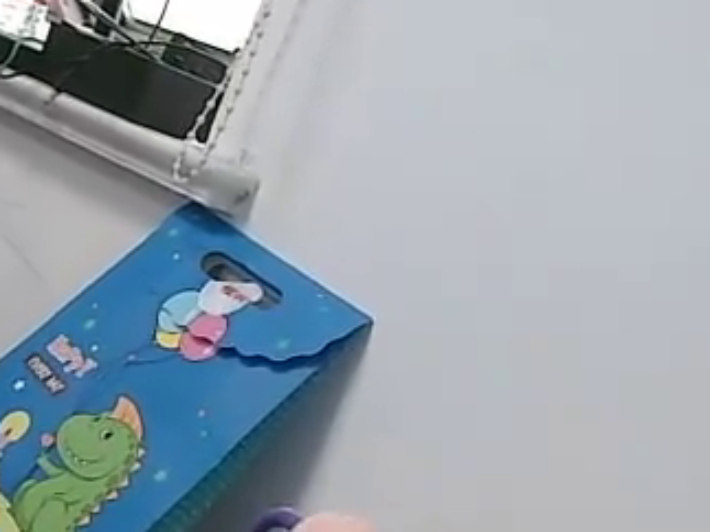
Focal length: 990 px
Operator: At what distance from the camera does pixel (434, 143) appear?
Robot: The range from the camera to pixel (434, 143) is 61.3 cm.
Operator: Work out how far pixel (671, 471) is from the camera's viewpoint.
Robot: Seen from the camera, pixel (671, 471) lies at a depth of 49.3 cm.
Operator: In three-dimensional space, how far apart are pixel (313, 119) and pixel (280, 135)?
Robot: As the crow flies, pixel (313, 119) to pixel (280, 135) is 2.8 cm.
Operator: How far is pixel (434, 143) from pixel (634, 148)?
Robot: The direct distance between pixel (434, 143) and pixel (634, 148) works out to 12.8 cm.
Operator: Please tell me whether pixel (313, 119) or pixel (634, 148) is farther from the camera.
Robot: Comparing pixel (313, 119) with pixel (634, 148), the object at greater depth is pixel (313, 119).
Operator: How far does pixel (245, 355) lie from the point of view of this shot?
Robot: Relative to the camera, pixel (245, 355) sits at a depth of 61.3 cm.
